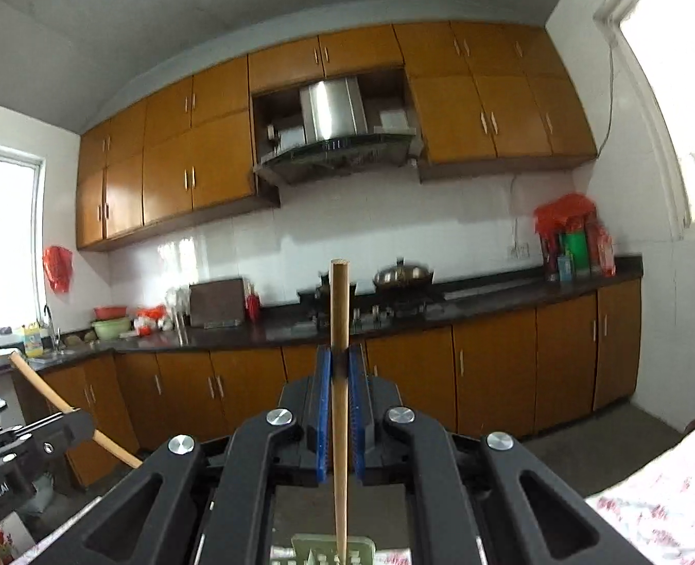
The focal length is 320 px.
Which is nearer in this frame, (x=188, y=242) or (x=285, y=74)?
(x=285, y=74)

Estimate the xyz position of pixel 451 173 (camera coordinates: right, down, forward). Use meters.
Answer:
(0.585, -0.602, 1.636)

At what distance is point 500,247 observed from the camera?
1.746 metres

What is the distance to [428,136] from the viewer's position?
4.660ft

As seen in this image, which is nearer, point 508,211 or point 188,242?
point 508,211

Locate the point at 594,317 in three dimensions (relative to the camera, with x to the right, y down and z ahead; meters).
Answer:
(1.179, 0.175, 1.174)

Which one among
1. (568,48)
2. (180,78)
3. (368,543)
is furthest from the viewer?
(180,78)

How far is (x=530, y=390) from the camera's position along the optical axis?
4.053 ft

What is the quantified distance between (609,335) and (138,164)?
9.385ft

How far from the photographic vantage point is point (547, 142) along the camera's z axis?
1.347m

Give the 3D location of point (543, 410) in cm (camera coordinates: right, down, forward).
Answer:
(94.9, 62.3, 123.1)

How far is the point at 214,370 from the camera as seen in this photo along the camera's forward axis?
1.382 meters

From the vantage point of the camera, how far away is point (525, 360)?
1232 mm

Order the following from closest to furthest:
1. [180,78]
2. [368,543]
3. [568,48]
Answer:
1. [368,543]
2. [568,48]
3. [180,78]

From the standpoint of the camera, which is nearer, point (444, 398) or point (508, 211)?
point (444, 398)

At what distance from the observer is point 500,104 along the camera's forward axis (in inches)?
53.71

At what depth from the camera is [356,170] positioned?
1.769 m

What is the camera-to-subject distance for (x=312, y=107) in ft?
5.021

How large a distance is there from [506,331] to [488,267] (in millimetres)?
621

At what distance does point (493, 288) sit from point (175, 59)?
258.8 centimetres

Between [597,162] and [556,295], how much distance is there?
3.091ft

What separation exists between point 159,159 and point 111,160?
50.1cm

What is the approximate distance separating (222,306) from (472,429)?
1577 millimetres
